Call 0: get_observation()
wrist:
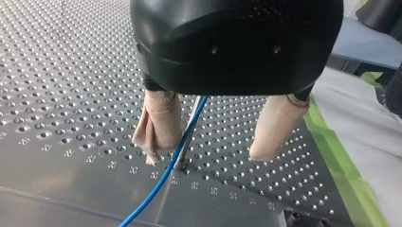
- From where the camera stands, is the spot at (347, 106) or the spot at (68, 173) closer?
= spot at (68, 173)
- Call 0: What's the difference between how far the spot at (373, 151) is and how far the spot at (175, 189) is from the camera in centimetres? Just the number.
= 20.4
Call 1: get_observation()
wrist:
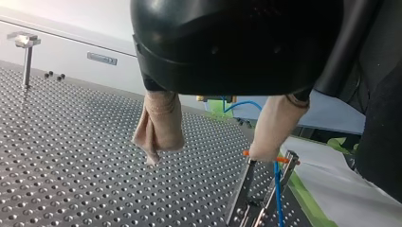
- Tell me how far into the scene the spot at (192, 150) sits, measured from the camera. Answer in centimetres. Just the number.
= 56.6
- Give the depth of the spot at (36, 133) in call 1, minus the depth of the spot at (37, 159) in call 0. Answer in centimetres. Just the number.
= 21.2
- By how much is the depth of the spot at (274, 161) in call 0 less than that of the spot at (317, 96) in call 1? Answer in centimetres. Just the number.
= 89.9
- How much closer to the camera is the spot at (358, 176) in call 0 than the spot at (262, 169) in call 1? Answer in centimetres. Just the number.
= 19.1
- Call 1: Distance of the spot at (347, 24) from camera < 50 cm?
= No.
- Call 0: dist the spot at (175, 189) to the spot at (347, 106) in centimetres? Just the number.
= 50.7
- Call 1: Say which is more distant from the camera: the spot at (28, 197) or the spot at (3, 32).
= spot at (3, 32)
